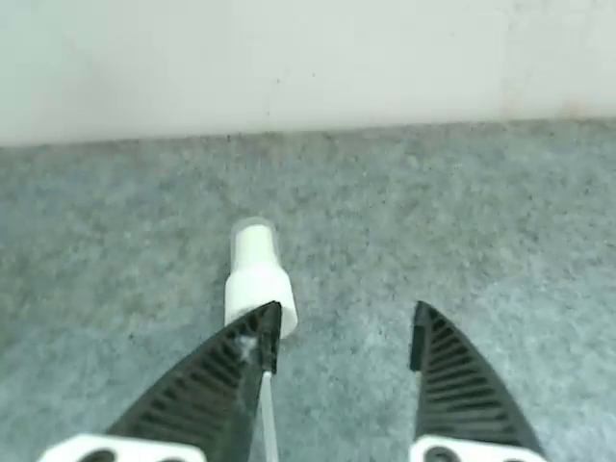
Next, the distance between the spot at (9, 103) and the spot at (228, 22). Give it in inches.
It's about 4 in.
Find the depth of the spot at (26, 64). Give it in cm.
Close to 19 cm.
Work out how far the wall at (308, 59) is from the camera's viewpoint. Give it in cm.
Depth: 21 cm.
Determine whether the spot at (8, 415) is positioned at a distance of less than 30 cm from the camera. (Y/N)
Y.
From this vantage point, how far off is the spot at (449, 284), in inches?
7 in.
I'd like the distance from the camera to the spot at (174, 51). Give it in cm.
Looks like 20 cm.
